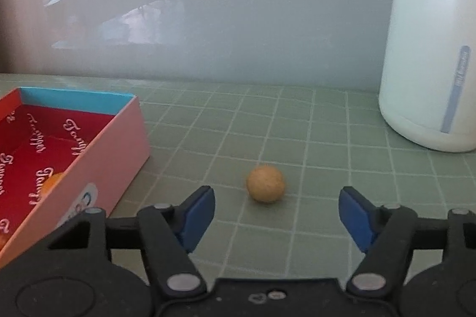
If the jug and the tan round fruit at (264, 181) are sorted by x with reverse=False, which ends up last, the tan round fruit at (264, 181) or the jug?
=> The jug.
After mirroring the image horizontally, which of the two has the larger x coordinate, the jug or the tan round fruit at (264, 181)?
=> The tan round fruit.
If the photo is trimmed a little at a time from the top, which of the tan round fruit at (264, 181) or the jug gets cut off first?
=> The jug.
